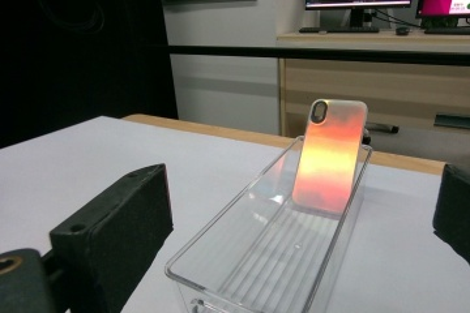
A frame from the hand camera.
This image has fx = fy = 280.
the case maximum length ... 14.2 cm
the case breadth ... 7.3 cm
less depth (the desk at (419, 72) vs the tray) ... The tray
